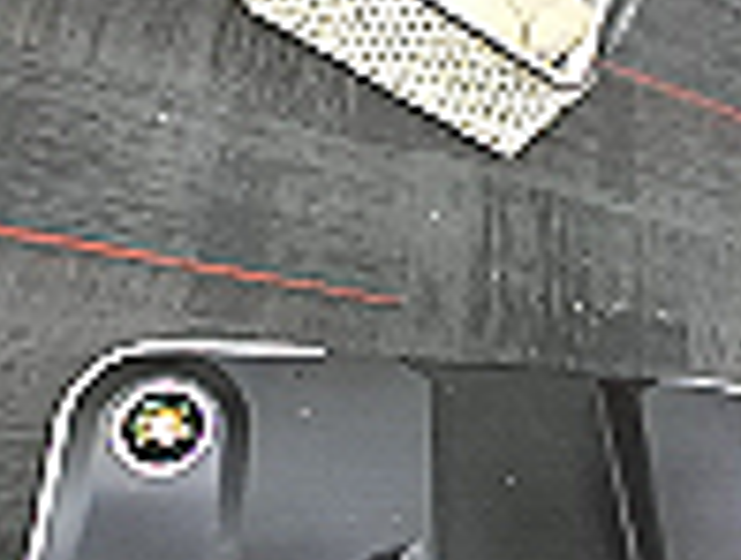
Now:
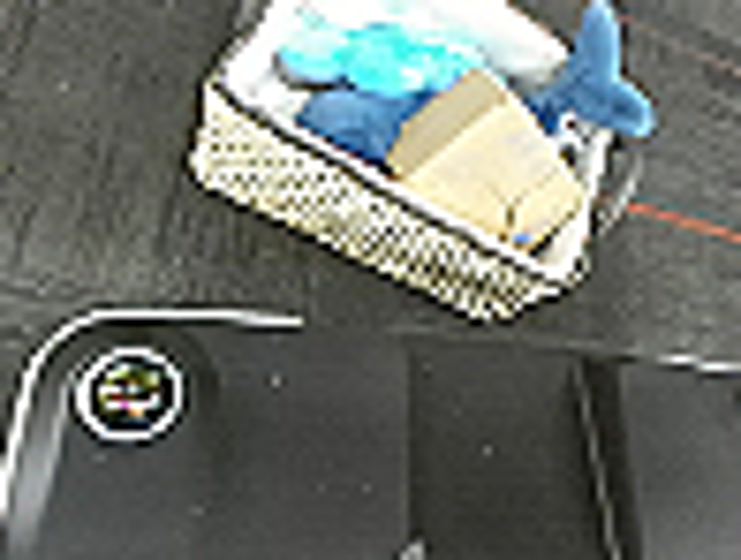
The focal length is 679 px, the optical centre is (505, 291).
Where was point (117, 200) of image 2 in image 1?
[177, 17]
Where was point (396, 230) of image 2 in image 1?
[423, 39]
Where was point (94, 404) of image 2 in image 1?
moved
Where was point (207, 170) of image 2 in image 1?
out of view
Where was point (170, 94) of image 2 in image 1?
out of view
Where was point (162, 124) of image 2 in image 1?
out of view
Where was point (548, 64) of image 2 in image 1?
out of view
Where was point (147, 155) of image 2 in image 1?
out of view
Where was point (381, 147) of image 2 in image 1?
out of view
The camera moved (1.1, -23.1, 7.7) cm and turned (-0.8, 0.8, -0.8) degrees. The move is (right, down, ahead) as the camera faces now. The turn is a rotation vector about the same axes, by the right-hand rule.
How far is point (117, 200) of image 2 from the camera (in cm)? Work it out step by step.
Match in image 1: (177, 17)
Lens distortion: small
Corrected for the turn = (177, 17) rotated by (0.8, -0.8, 0.8) degrees = (167, -1)
Shift in y = -1 − 200 = -201 px
Pixels from centre = -1 − 291 = -292 px
Depth = (focal length × move down − pixels from centre × move ahead) ÷ shift = (679 × (-23.1) − (-292) × 7.7) ÷ (-201) = (-15684.9 − (-2248.4)) ÷ (-201) = -13436.5 ÷ (-201) = 66.8 cm
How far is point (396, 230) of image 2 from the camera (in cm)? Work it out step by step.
Match in image 1: (423, 39)
Lens distortion: small
Corrected for the turn = (423, 39) rotated by (0.8, -0.8, 0.8) degrees = (417, 27)
Shift in y = 27 − 230 = -203 px
Pixels from centre = 27 − 291 = -264 px
Depth = (focal length × move down − pixels from centre × move ahead) ÷ shift = (679 × (-23.1) − (-264) × 7.7) ÷ (-203) = (-15684.9 − (-2032.8)) ÷ (-203) = -13652.1 ÷ (-203) = 67.3 cm
